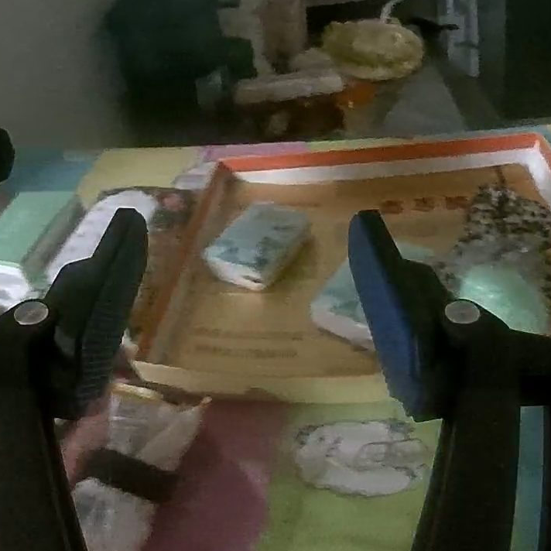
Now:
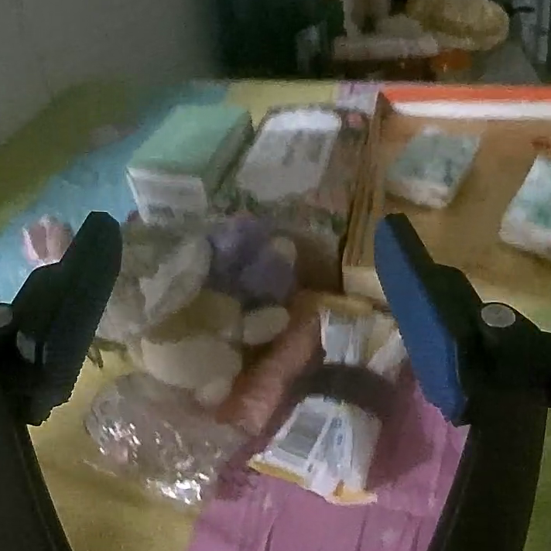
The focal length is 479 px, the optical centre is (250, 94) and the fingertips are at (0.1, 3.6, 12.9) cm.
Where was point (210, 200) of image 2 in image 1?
[31, 285]
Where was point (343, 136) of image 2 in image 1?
[158, 220]
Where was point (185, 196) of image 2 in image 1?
[15, 282]
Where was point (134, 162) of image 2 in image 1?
out of view
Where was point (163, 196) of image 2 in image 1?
out of view
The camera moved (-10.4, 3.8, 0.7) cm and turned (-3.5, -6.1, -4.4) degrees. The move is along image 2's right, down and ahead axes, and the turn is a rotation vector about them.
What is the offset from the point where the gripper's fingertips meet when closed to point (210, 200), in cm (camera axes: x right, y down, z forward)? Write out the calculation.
Match in image 1: (31, 285)
Lens distortion: too large to triangulate
Estimated depth ≈ 31.3 cm
Right of the camera = (x − centre x) × depth / focal length = (210 − 250) × 31.3 / 479 = -2.6 cm
Down from the camera = (y − centre y) × depth / focal length = (200 − 94) × 31.3 / 479 = 6.9 cm
From the fingertips = (right, down, depth) − fingertips = (-2.6, 6.9, 31.3) − (0.1, 3.6, 12.9) = (-2.7, 3.3, 18.4) cm
Would closing now pinch that exact spot? no
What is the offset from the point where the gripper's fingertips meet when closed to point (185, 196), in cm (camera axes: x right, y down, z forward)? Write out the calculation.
Match in image 1: (15, 282)
Lens distortion: too large to triangulate
Estimated depth ≈ 31.6 cm
Right of the camera ≈ -4.4 cm
Down from the camera ≈ 6.9 cm
From the fingertips = (right, down, depth) − fingertips = (-4.4, 6.9, 31.6) − (0.1, 3.6, 12.9) = (-4.5, 3.3, 18.7) cm
Would closing now pinch that exact spot? no
